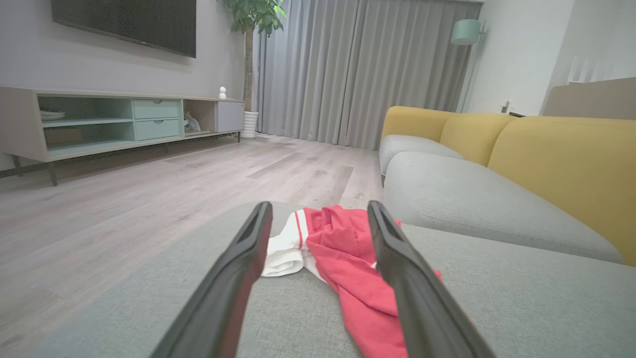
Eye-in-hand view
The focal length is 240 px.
Prompt: Say whether the spot at pixel x=156, y=83 is located less than 100 cm from the camera that shot this. (yes/no)
Response: No.

Prompt: How far are the TV cabinet at pixel x=124, y=119 and the garment at pixel x=343, y=248 from each other (centimeters)? Roughly is fine.
Response: 191

Prompt: What is the Euclidean distance between the spot at pixel x=366, y=192 and the spot at pixel x=103, y=163 (centimeters)? Roughly is fine.
Response: 191

